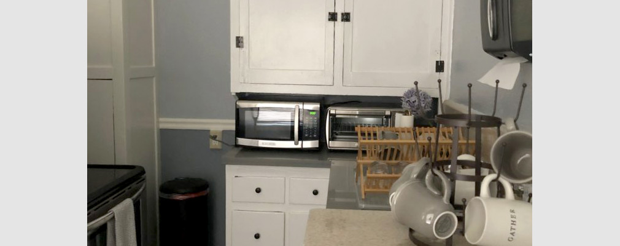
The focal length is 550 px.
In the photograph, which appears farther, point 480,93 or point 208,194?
point 208,194

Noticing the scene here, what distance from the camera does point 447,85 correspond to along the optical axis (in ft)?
9.05

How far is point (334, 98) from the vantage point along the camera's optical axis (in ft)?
10.3

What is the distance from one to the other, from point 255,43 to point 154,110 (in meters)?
0.74

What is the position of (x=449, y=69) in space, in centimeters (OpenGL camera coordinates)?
(70, 27, -274)

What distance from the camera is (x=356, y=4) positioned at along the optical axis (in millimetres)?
2750

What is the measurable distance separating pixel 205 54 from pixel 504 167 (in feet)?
7.44

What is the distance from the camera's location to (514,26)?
1229 millimetres

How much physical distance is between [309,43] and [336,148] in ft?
1.83

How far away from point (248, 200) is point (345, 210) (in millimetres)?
1318

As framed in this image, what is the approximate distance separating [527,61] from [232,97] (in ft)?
6.78

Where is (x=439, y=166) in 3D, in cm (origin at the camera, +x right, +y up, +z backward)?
(29, -10, -122)

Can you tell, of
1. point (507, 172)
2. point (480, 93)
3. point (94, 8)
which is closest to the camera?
point (507, 172)

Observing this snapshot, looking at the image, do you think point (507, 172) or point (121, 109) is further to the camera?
point (121, 109)

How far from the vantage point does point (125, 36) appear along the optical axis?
269 centimetres

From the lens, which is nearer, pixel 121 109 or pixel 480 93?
pixel 480 93

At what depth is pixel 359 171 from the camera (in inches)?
73.2

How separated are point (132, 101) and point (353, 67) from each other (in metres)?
1.14

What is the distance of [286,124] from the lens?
2.81 metres

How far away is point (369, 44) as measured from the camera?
9.12ft

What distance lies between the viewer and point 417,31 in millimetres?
2746

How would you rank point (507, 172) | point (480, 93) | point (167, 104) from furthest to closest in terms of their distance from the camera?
point (167, 104)
point (480, 93)
point (507, 172)

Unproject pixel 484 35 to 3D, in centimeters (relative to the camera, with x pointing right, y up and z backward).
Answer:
(47, 23, -147)
